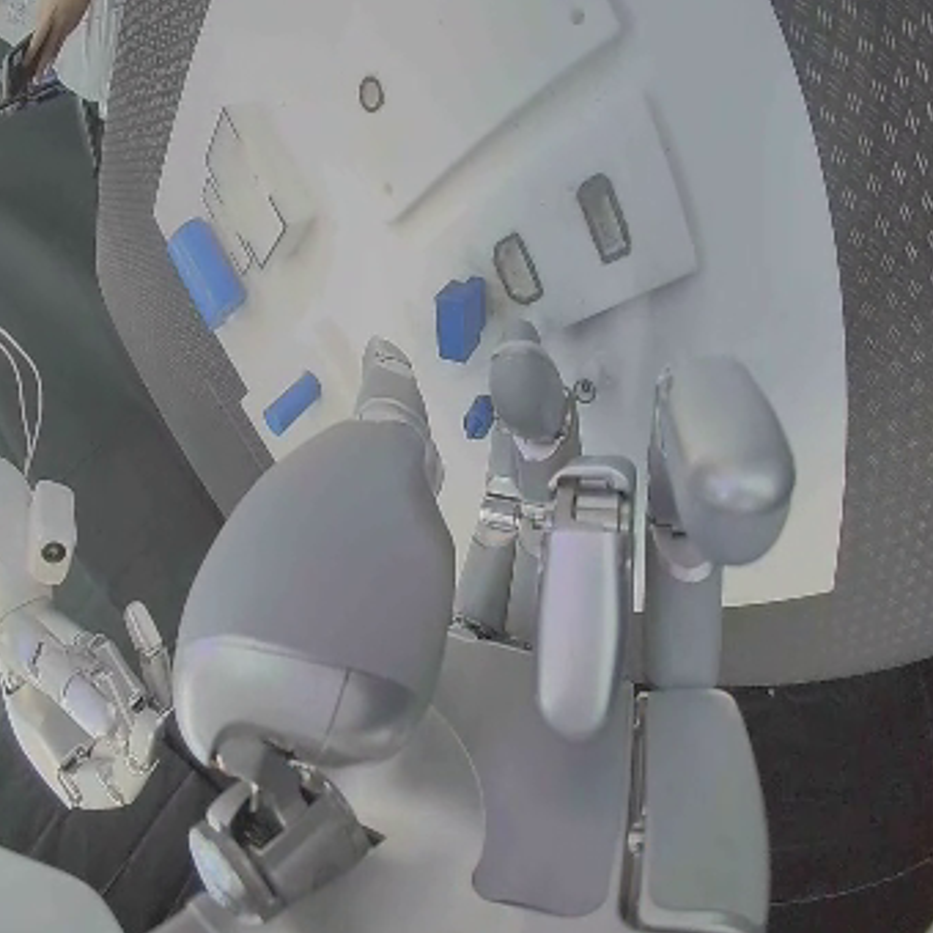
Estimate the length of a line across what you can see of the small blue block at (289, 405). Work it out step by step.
True span ≈ 3.9 cm
Edges: (268, 427), (316, 378)
Span in the image = √((316 - 268)² + (427 - 378)²) = 69 px
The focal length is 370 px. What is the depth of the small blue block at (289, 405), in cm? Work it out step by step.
Depth = focal length × true span / span in the image = 370 × 3.9 / 69 = 20.9 cm
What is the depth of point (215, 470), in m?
0.491
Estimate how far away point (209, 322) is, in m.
0.238
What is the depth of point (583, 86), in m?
0.097
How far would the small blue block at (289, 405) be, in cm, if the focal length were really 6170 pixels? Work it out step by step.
Depth = focal length × true span / span in the image = 6170 × 3.9 / 69 = 348.7 cm
